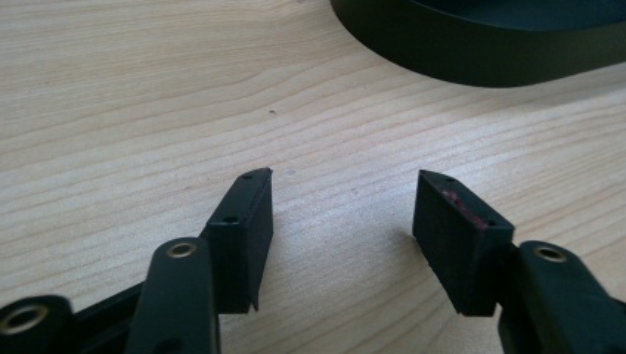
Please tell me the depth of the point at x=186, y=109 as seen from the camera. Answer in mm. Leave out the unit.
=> 135
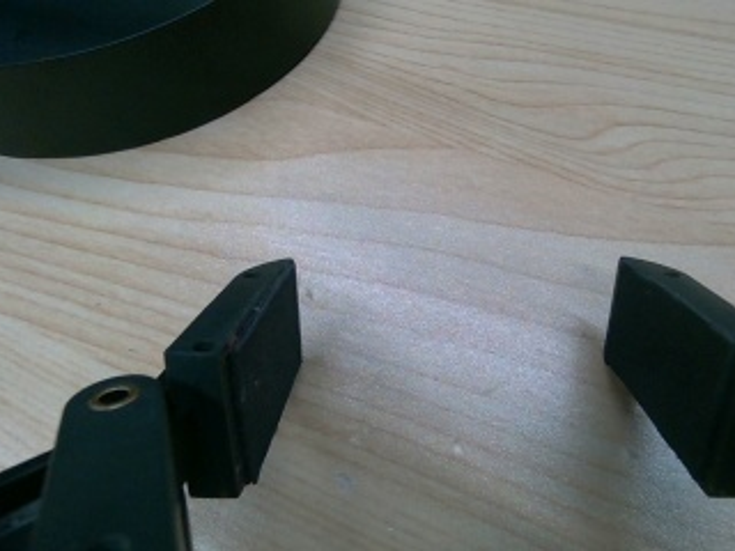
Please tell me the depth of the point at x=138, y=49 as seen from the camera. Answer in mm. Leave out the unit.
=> 118
